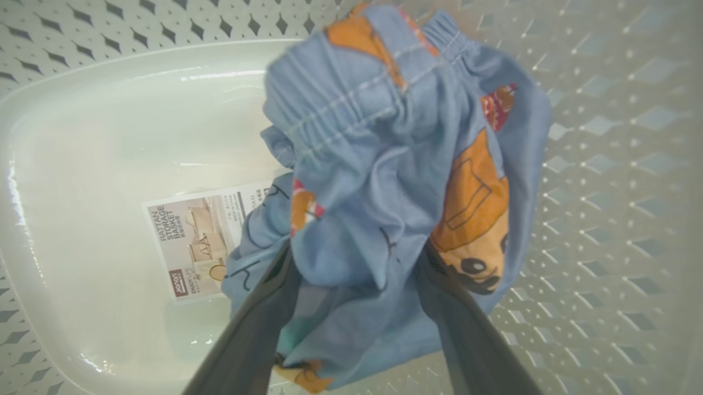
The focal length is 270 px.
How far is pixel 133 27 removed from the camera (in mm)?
98

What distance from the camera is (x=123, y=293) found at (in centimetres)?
12.1

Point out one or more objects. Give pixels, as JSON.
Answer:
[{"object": "clothes", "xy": [384, 181]}, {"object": "basket", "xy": [604, 164]}]

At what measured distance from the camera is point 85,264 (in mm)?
113

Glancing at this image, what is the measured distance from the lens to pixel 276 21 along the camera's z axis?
11.5 cm

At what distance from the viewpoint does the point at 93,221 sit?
0.368 ft

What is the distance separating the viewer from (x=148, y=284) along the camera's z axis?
124mm

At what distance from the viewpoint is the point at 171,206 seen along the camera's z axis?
0.119 m

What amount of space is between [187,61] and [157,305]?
11.4 centimetres

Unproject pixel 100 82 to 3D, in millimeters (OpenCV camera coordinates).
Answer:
(-100, -51, 103)

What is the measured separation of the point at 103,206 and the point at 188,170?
1.53 inches

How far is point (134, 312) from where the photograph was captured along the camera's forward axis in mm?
124

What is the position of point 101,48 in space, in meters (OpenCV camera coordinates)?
(-0.096, -0.062, 0.097)

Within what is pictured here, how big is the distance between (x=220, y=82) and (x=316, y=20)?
2.02 inches
